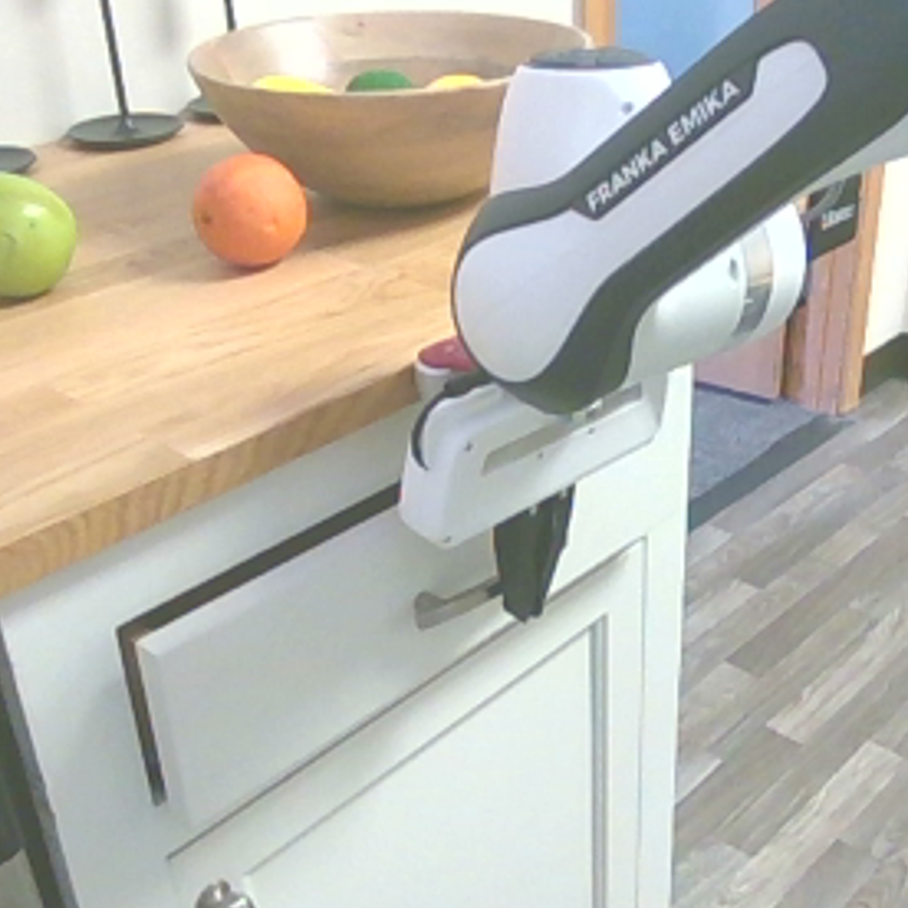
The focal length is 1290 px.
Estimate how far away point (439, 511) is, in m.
0.688
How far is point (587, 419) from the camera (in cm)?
75.8
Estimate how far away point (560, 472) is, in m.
0.756
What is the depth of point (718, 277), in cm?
57.5
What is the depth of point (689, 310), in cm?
56.5
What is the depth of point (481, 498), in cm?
71.0
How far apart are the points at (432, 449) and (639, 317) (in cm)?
19.2
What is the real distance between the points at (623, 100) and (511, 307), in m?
0.139
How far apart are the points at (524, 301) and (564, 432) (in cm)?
21.2
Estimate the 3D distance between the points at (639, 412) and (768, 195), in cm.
33.2
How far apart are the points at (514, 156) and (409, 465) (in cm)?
17.3
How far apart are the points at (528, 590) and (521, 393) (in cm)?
25.7
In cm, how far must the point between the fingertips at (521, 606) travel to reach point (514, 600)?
1.4
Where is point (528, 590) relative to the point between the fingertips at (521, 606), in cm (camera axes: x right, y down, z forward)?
0.5, -1.3, -2.5
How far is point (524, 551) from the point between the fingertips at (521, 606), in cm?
6.1
